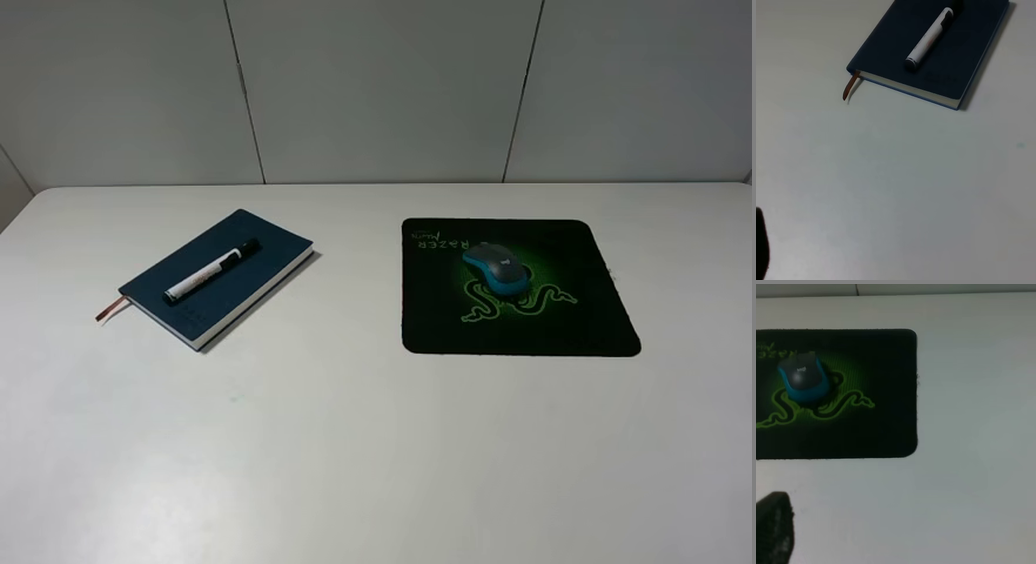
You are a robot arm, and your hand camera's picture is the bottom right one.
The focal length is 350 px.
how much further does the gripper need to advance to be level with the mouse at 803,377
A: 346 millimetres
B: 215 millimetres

A

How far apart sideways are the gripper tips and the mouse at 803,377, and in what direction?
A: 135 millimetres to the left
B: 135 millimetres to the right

A

